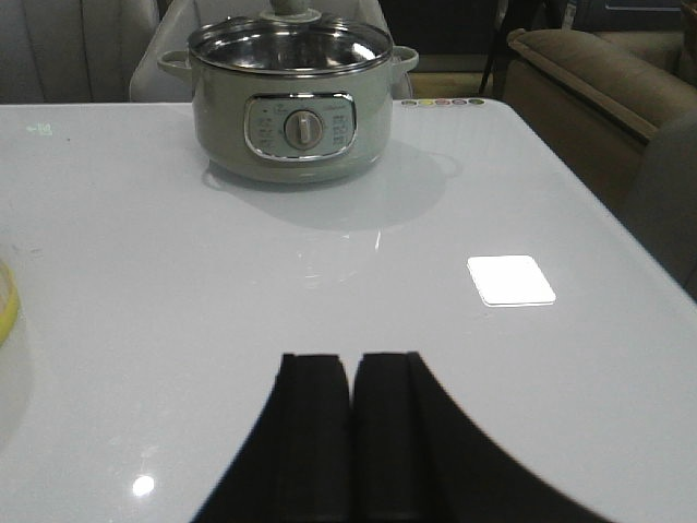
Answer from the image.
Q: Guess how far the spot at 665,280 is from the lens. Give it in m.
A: 0.517 m
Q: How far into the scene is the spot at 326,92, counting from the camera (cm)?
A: 55.4 cm
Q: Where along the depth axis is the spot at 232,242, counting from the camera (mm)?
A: 539 mm
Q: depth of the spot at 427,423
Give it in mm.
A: 92 mm
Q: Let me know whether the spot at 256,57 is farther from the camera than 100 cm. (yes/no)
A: No
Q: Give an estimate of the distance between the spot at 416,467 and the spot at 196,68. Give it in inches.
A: 22.5 in
